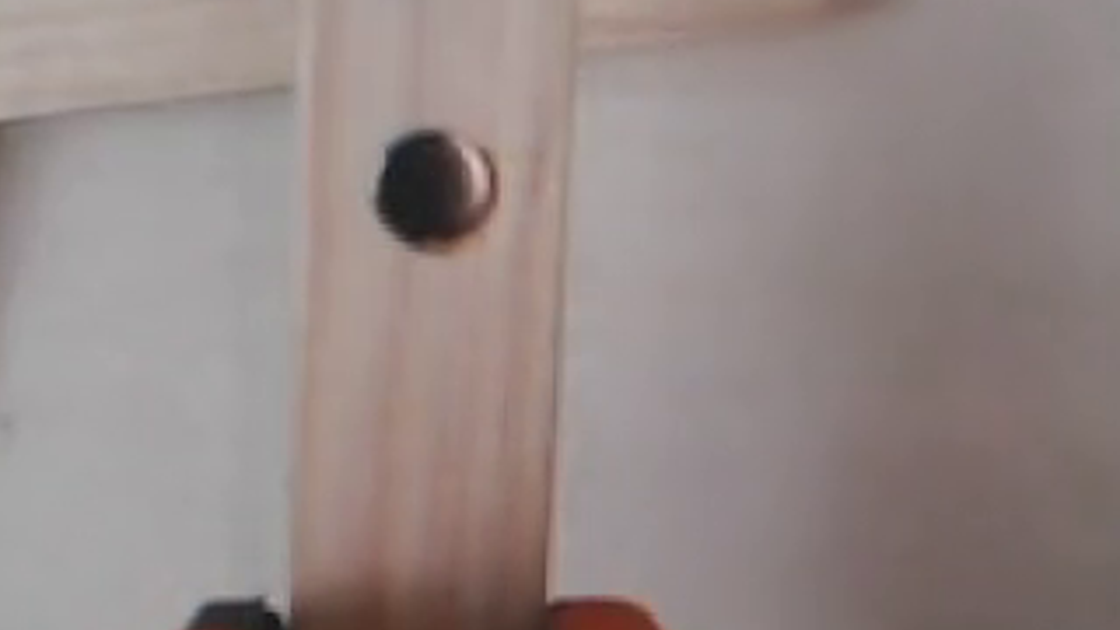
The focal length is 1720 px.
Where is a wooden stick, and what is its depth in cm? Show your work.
Pixel: (439, 26)
Edges: (294, 539), (546, 545)
Apparent size = sqrt((546 - 294)**2 + (545 - 539)**2) = 252 px
Real size ~ 1.5 cm
Depth = focal length * real size / apparent size = 1720 * 1.5 / 252 = 10.2 cm
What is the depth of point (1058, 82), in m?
0.151
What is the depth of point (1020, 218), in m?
0.154
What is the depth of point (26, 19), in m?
0.154
